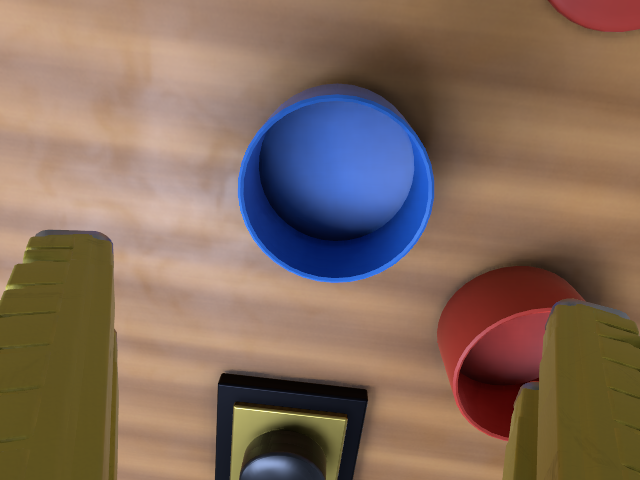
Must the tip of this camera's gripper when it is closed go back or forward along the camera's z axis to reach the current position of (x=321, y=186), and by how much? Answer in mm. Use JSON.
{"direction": "forward", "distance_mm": 123}

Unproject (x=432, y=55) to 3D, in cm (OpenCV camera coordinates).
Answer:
(5.6, -9.3, 24.1)

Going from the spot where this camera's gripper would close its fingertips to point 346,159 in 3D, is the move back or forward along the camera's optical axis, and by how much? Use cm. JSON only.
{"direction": "forward", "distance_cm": 11.6}

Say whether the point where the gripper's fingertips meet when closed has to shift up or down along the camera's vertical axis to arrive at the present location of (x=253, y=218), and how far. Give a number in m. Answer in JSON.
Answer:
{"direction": "up", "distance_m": 0.037}

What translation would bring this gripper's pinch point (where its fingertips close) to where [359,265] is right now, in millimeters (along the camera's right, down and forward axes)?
(18, -13, 101)

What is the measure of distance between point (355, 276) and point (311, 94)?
88 millimetres

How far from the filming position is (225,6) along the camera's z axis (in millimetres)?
236

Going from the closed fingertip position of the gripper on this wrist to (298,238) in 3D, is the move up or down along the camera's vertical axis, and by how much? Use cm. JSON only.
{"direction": "up", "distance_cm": 2.7}

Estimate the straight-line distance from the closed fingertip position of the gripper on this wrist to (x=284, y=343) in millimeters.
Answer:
176

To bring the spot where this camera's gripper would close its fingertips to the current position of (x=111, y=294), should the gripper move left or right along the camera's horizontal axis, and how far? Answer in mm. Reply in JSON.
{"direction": "left", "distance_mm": 49}

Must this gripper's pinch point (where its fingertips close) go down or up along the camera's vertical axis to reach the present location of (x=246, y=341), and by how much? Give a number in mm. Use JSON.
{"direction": "down", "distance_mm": 40}

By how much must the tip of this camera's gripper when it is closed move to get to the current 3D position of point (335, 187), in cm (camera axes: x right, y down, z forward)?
(0.7, -5.5, 12.3)

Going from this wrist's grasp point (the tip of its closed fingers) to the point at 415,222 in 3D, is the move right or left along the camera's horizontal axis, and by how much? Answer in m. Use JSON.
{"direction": "right", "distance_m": 0.045}

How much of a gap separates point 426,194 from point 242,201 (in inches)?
3.37

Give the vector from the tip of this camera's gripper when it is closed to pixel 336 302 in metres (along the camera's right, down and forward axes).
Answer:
(0.008, 0.013, 0.156)

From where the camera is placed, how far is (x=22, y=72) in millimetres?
252

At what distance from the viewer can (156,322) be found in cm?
31.1

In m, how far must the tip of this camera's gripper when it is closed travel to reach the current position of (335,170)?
0.136

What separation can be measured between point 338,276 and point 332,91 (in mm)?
88

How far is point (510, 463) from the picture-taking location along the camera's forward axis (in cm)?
12.3
